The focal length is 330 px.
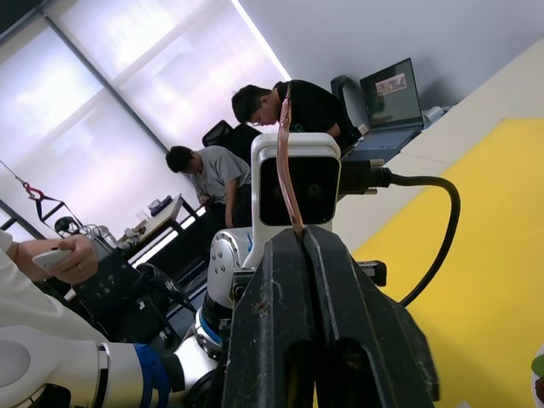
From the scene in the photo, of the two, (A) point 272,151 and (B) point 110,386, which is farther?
(B) point 110,386

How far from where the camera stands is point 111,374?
283 mm

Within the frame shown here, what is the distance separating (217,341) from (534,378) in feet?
0.846

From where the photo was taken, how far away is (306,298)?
6.4 cm

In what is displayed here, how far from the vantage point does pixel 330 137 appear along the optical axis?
16.4 centimetres

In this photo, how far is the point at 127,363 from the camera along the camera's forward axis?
303mm

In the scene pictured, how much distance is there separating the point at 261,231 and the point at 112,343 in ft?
0.800

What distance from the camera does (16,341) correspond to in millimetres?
240

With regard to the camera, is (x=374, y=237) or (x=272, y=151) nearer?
(x=272, y=151)

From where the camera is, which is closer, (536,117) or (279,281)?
(279,281)

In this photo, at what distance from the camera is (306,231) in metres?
0.090

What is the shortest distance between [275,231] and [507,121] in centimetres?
56.8

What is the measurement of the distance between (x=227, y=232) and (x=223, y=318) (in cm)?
8.2

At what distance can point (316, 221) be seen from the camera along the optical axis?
0.173m

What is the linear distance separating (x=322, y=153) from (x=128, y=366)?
27.1 centimetres

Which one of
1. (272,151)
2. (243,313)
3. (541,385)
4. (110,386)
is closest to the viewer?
(243,313)

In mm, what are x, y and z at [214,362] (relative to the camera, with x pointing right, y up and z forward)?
(-55, -162, 332)

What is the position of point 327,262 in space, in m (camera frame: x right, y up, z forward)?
(0.013, -0.013, 0.072)

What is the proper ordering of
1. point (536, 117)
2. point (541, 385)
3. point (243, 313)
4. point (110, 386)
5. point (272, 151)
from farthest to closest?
point (536, 117) > point (110, 386) > point (541, 385) > point (272, 151) > point (243, 313)

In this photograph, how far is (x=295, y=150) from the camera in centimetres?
15.7

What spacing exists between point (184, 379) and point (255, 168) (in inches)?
10.98

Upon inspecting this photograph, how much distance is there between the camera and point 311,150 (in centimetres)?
15.8

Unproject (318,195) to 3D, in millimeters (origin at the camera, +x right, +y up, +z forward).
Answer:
(24, 2, 167)
